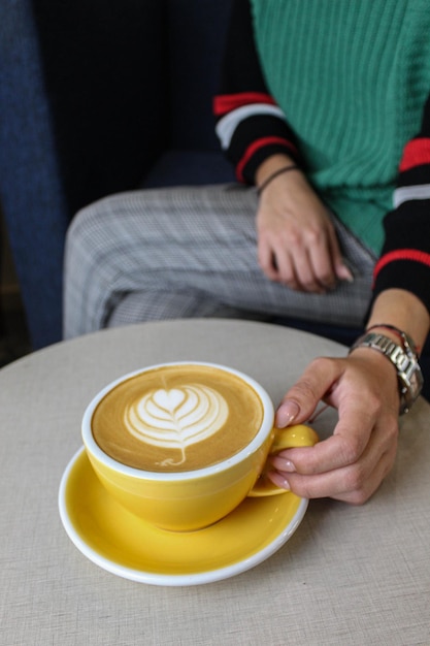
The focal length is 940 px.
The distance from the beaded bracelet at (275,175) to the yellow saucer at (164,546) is 52.4 cm.
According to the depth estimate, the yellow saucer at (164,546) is 59.5 cm from the camera.
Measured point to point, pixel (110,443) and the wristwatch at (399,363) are 22.7 cm apart.
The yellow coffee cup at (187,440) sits 59.4 cm from the camera.
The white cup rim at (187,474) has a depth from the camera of 55.9 cm.
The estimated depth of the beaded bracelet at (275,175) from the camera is 101.3 cm.
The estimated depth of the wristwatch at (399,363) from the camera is 68.8 cm.
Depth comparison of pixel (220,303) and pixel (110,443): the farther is pixel (220,303).
